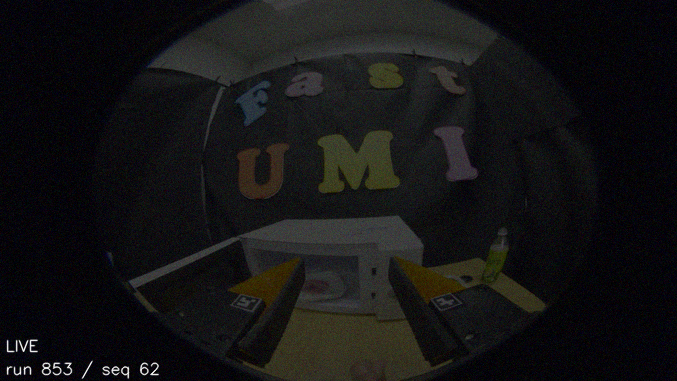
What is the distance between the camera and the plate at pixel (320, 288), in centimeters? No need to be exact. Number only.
44
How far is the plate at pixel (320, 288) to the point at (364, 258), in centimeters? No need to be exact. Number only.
23
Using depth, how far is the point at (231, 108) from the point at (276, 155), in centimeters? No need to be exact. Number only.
61
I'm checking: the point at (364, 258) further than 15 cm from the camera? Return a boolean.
True
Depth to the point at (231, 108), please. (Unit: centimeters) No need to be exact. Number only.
84
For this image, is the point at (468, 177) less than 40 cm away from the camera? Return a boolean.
False
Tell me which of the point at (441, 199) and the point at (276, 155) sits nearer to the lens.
point at (441, 199)
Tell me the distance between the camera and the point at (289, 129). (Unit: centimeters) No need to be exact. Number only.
80
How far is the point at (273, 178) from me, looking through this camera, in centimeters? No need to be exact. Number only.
80
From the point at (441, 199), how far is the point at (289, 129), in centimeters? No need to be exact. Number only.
84
